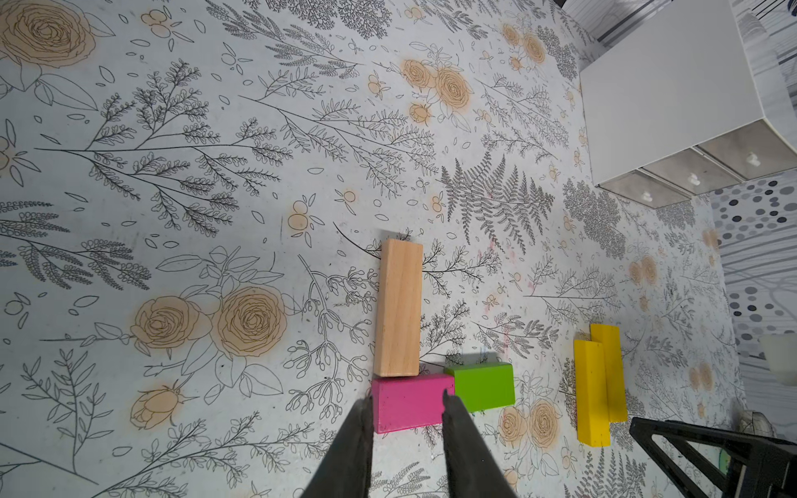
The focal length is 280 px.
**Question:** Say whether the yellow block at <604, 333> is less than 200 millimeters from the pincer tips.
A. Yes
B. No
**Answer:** B

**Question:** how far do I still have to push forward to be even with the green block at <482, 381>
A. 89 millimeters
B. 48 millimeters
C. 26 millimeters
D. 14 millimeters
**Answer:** A

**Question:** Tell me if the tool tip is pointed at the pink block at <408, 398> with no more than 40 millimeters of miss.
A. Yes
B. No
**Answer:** B

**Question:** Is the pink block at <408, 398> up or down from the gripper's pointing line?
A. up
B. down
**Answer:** B

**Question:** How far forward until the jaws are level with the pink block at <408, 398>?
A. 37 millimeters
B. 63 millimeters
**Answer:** B

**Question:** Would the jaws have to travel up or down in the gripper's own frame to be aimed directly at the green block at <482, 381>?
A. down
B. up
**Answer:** A

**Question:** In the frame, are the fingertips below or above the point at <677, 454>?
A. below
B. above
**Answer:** B

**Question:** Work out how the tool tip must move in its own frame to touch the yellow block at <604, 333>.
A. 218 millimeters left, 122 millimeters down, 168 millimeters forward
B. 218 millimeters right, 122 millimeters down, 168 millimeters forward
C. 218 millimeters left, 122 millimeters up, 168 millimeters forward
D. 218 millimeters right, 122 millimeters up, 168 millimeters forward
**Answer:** B

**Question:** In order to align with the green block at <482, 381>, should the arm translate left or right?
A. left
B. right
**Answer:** B

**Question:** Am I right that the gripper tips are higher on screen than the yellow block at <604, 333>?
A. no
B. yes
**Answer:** A

